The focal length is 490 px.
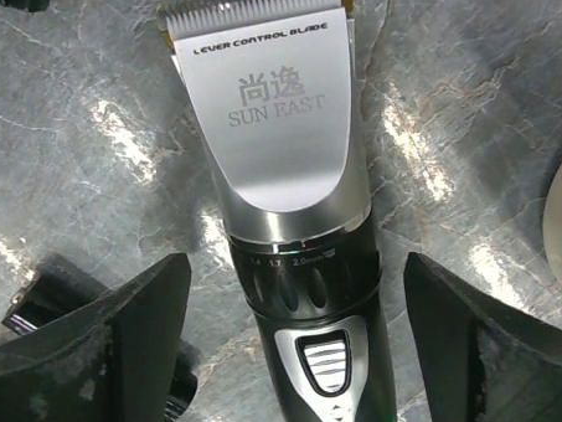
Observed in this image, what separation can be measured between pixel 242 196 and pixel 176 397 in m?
0.091

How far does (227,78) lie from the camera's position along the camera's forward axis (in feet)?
0.348

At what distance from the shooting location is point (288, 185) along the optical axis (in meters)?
0.109

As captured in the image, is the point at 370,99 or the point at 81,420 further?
the point at 370,99

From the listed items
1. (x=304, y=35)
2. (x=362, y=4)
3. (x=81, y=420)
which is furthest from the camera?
(x=362, y=4)

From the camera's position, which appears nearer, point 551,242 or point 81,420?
point 81,420

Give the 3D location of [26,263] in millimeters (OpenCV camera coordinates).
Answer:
(-82, 17, 160)

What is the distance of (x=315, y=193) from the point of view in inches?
4.32

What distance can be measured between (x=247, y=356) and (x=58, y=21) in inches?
4.93

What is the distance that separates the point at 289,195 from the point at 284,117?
1.7 centimetres

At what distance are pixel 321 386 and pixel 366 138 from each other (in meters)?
0.072

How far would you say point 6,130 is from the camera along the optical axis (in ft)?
0.460

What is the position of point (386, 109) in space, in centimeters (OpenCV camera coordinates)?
(3.1, -3.0, 14.1)

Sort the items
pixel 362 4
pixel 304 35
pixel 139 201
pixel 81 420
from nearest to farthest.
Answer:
pixel 81 420 → pixel 304 35 → pixel 362 4 → pixel 139 201

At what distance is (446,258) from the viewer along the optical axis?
0.165 metres

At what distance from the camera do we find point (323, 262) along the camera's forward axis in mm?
116

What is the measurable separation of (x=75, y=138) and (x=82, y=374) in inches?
3.30

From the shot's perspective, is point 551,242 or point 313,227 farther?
point 551,242

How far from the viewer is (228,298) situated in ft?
0.556

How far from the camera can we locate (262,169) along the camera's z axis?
10.9cm

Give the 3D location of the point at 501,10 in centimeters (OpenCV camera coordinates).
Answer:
(6.1, -5.5, 12.9)

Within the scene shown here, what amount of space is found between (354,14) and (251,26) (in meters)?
0.038

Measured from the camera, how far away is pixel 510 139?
146 mm
